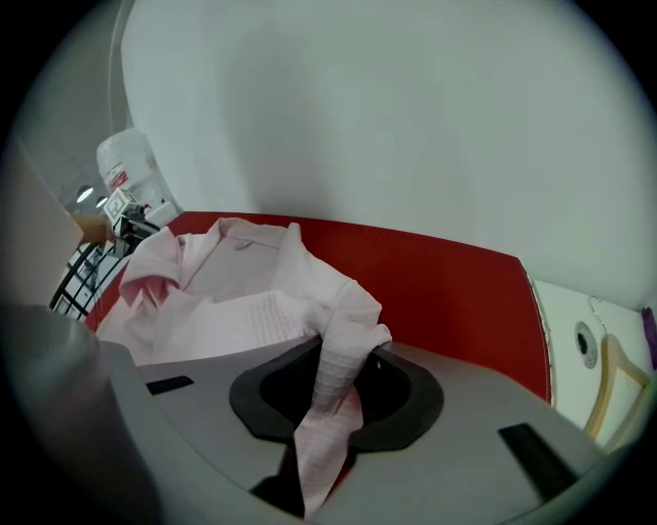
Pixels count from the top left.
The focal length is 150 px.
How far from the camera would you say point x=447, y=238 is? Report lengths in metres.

0.195

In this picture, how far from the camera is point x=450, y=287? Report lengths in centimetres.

14.3

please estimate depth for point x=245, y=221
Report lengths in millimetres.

290

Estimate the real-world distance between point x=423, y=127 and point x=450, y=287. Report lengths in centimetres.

17.8

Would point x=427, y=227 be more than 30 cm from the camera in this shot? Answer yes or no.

no

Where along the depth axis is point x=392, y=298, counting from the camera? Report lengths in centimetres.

14.9

